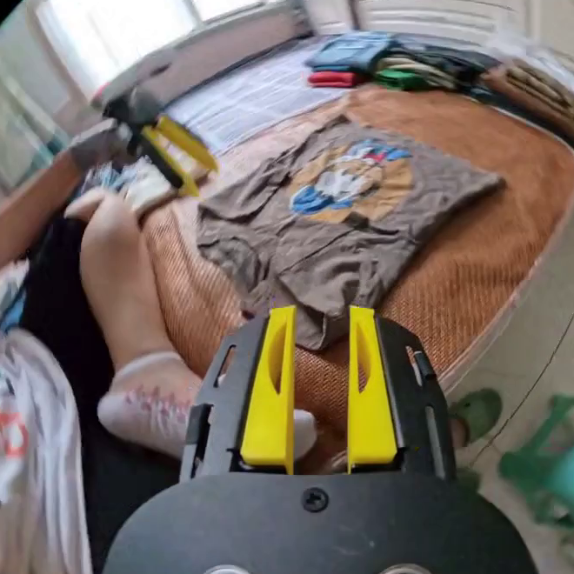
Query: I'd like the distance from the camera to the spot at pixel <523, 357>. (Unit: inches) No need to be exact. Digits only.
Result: 21
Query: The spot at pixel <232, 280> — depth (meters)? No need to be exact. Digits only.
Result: 0.33
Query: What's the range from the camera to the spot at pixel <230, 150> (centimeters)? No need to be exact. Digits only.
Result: 59
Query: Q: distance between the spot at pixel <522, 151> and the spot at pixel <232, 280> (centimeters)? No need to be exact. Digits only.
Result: 62
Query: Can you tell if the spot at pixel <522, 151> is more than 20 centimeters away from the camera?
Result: yes
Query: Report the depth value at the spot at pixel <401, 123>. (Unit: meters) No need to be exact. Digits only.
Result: 0.45
